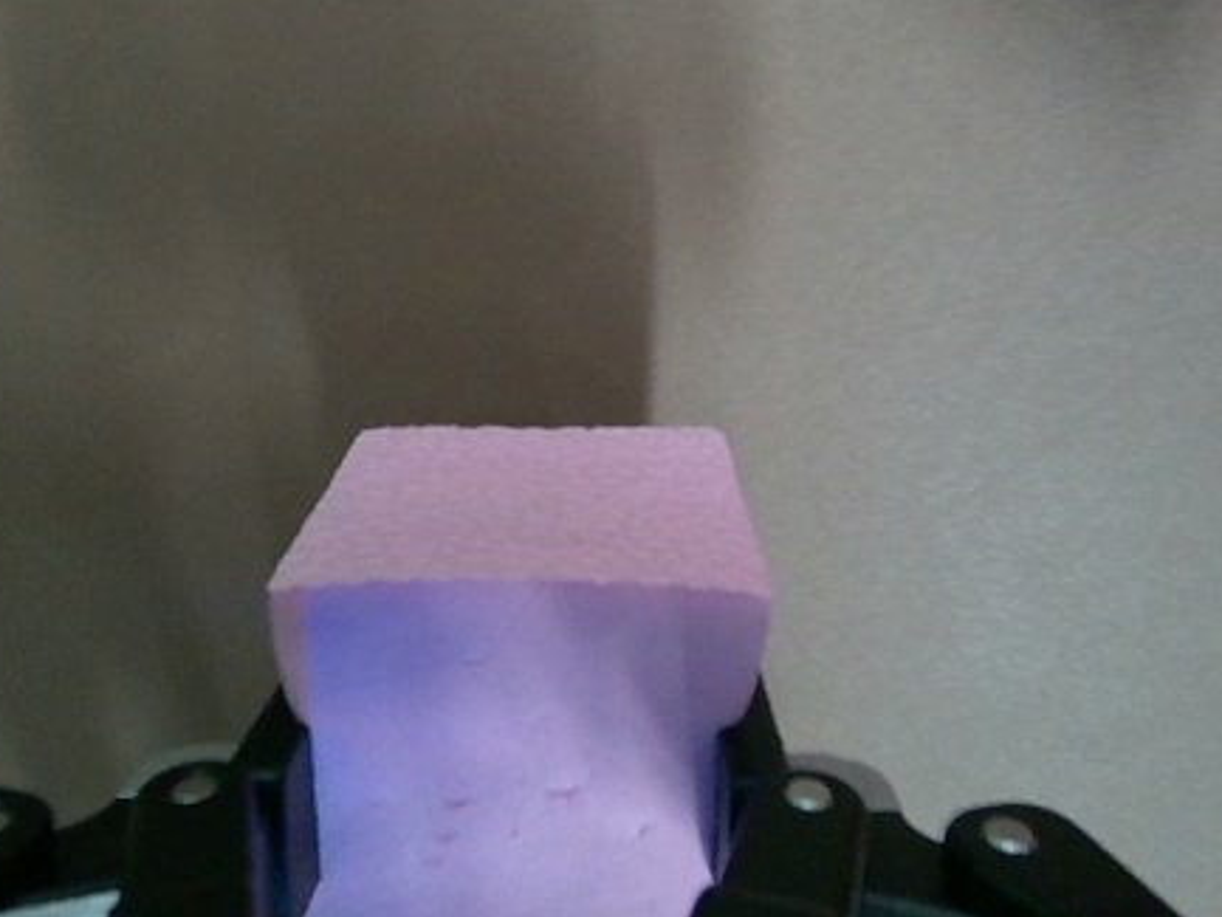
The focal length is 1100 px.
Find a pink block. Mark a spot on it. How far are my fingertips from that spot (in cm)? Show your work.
Where the fingertips would meet: at (529, 736), depth ≈ 16.4 cm
Pink block: at (517, 613), depth ≈ 12.5 cm
Forward = object depth - fingertip depth = 12.5 - 16.4 = -3.9 cm
Right of the fingertips ≈ 0.1 cm
Down from the fingertips ≈ -2.9 cm
Straight-line distance = √(forward² + right² + down²) = √((-3.9)² + 0.1² + (-2.9)²) = 4.9 cm
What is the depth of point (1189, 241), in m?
0.206
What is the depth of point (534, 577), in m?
0.125
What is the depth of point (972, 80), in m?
0.202
